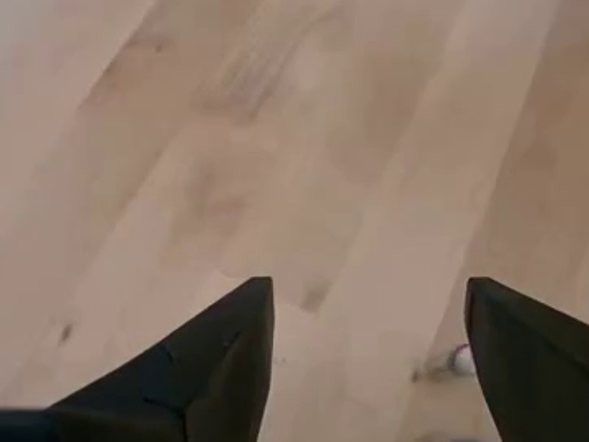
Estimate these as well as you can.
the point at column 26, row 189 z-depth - 23 cm
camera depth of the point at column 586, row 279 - 21 cm
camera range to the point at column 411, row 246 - 22 cm
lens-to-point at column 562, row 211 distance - 23 cm
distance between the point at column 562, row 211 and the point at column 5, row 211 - 24 cm
